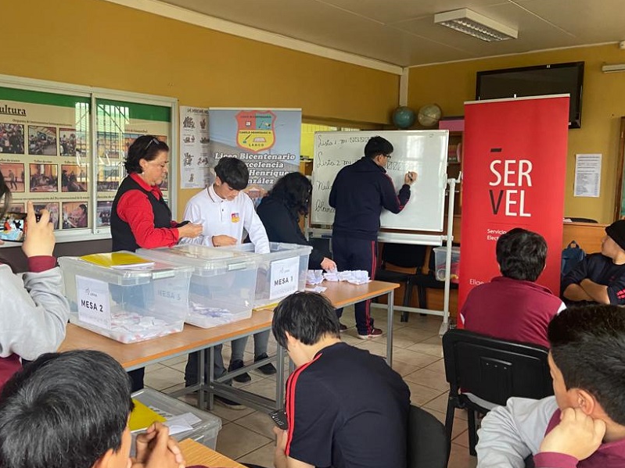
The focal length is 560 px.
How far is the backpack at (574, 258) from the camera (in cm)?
408.6
